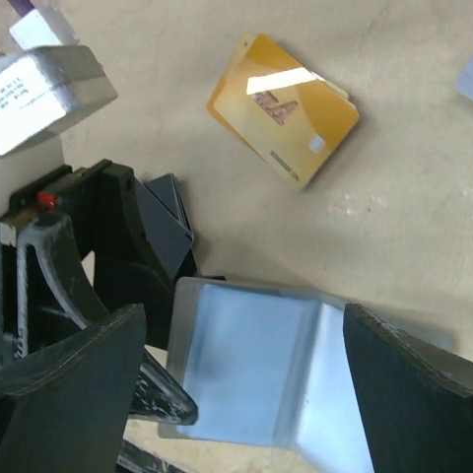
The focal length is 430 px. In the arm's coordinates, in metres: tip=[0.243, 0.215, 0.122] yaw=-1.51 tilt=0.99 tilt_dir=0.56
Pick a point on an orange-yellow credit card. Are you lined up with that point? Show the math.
Orange-yellow credit card: at (290, 113)
Where the gripper would land if it went straight down: (361, 291)
Gap right in the image ≈ -0.035 m
Gap up in the image ≈ 0.102 m
Image right, in the arm's axes = (cos(yaw), sin(yaw)) = (cos(-1.51), sin(-1.51)) = (0.061, -0.998)
Image up, in the arm's axes = (-sin(yaw), cos(yaw)) = (0.998, 0.061)
Move = gap right × image right + gap up × image up = -0.035 × (0.061, -0.998) + 0.102 × (0.998, 0.061) = (0.100, 0.041) m
Target = tip + move = (0.243, 0.215) + (0.100, 0.041) = (0.343, 0.256) m
Distance to move = √(0.100² + 0.041²) = 0.108 m
Lined up (within 0.02 m)? 0.108 ≥ 0.02, so no
